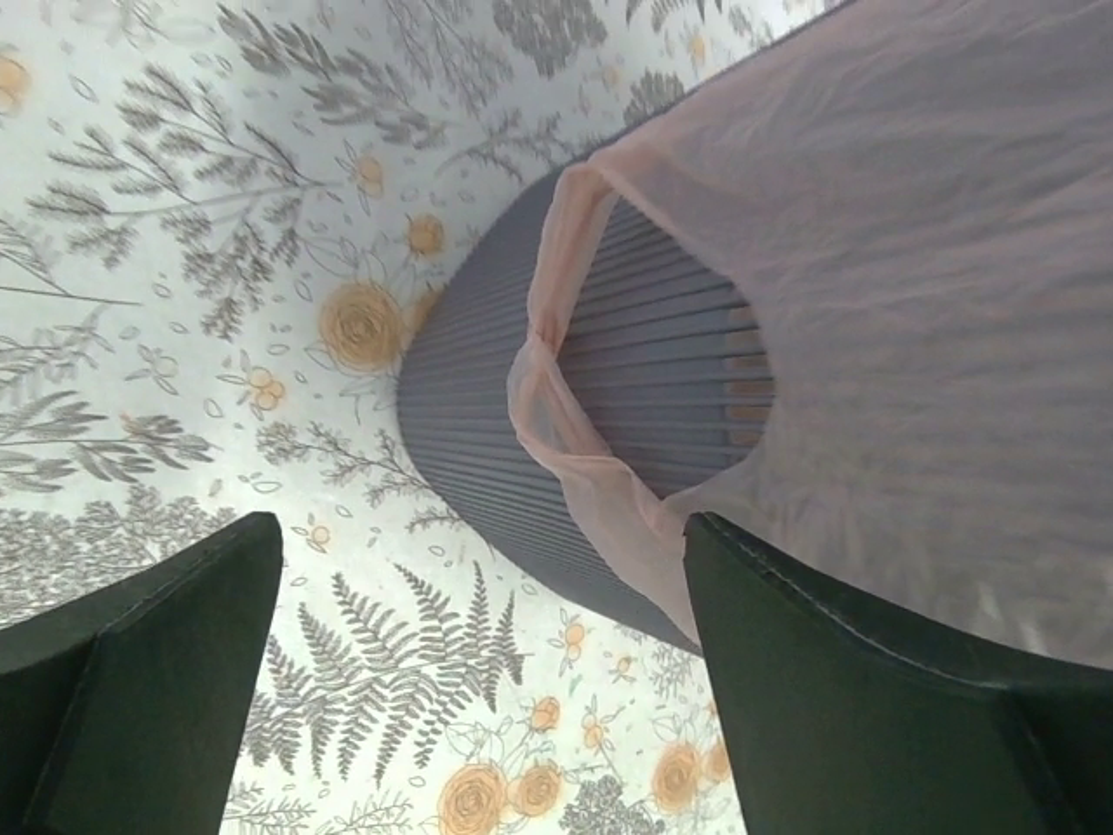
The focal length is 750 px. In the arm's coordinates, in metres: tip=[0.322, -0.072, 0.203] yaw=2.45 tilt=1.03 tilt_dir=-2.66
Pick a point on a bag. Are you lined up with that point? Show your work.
Bag: at (957, 261)
Spot straight below the gripper: (241, 485)
Error right in the image ≈ 0.048 m
Error up in the image ≈ 0.045 m
Image right, in the arm's axes = (cos(yaw), sin(yaw)) = (cos(2.45), sin(2.45)) = (-0.770, 0.638)
Image up, in the arm's axes = (-sin(yaw), cos(yaw)) = (-0.638, -0.770)
Move = error right · image right + error up · image up = 0.048 · (-0.770, 0.638) + 0.045 · (-0.638, -0.770) = (-0.066, -0.004) m
Target = tip + move = (0.322, -0.072) + (-0.066, -0.004) = (0.256, -0.076) m
Length of the move = √((-0.066)² + (-0.004)²) = 0.066 m
Lined up (within 0.02 m)? 0.066 ≥ 0.02, so no
